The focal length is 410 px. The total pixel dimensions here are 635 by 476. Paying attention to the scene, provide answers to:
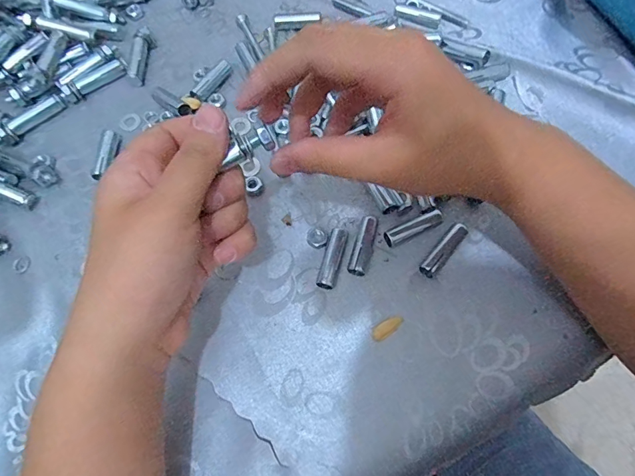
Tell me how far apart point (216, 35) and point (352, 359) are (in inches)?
11.35

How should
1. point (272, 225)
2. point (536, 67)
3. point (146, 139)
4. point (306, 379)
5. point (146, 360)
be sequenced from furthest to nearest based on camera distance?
1. point (536, 67)
2. point (272, 225)
3. point (306, 379)
4. point (146, 139)
5. point (146, 360)

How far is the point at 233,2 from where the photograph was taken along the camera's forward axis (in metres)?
0.366

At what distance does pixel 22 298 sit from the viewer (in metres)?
0.262

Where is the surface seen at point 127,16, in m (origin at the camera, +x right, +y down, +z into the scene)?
(-0.166, -0.193, 0.358)

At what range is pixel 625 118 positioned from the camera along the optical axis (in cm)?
29.5

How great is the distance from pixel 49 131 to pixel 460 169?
0.305 metres

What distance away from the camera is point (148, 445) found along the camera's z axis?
180 millimetres

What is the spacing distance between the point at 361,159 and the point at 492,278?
5.20 inches

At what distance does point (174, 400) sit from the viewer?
9.34 inches

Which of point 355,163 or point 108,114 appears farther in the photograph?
point 108,114

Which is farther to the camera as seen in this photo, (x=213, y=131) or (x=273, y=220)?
(x=273, y=220)

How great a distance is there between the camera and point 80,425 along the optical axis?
0.168m

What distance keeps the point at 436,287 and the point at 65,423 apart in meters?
0.206

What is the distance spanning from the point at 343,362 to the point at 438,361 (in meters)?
0.056

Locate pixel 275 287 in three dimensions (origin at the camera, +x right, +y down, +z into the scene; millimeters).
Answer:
(-27, 32, 262)

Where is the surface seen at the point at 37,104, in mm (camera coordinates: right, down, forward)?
(-220, -106, 324)

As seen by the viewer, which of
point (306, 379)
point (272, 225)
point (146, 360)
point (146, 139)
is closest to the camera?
point (146, 360)

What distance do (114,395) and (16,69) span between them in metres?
0.297

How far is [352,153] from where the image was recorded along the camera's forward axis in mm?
190

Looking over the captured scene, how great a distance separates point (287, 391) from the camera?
0.238 m

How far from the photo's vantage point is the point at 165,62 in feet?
1.116

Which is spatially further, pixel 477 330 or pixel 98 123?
pixel 98 123
